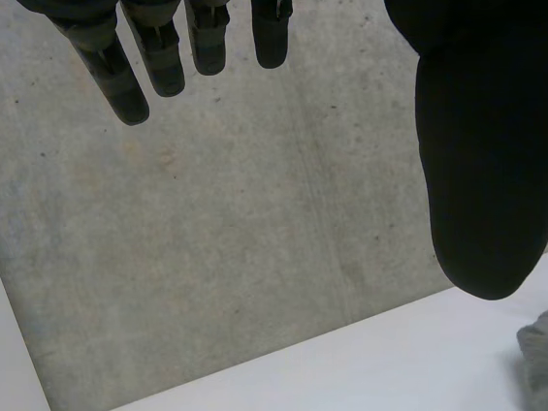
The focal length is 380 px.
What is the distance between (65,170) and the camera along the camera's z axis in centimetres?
66.3

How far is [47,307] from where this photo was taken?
67.0 cm

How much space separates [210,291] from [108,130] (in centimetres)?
34.0

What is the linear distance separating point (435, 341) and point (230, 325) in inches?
14.38

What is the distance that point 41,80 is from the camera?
0.65m

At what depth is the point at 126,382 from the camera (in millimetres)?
697

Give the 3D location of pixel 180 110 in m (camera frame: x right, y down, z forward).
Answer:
(-0.166, -0.169, 0.688)

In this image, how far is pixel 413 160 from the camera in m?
0.77

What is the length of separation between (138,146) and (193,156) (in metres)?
0.10

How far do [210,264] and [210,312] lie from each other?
93 mm

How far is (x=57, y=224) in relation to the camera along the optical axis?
0.67 meters

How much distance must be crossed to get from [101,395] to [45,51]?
1.993 ft

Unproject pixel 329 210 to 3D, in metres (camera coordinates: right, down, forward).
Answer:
(0.109, 0.011, 0.744)

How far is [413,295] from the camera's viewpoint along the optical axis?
2.564ft

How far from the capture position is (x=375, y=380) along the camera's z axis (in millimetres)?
545

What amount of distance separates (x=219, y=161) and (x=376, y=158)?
308mm

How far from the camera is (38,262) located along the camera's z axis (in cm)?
66.4

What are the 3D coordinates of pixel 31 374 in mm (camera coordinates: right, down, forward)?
(-411, 288, 647)
